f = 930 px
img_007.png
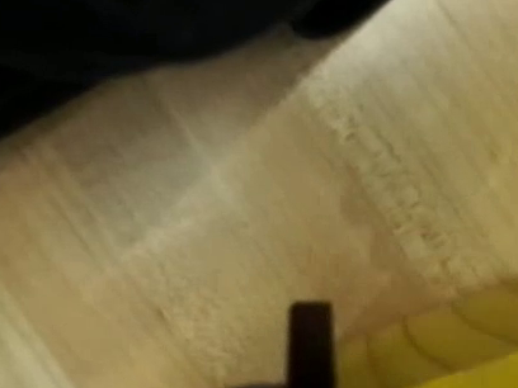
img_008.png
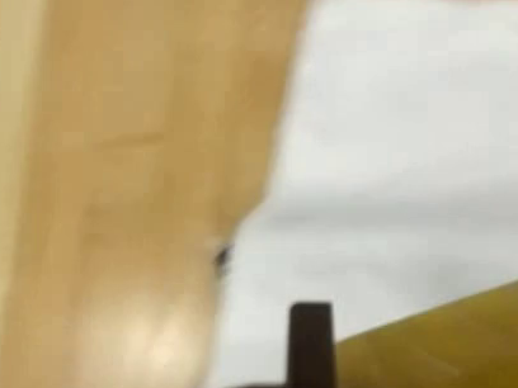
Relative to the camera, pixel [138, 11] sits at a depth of 326 mm.
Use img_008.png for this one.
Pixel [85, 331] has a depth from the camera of 321 mm.
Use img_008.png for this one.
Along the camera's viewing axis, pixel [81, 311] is 322 mm out.
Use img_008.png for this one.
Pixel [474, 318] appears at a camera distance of 170 mm.
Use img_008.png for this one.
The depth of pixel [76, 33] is 337 mm.
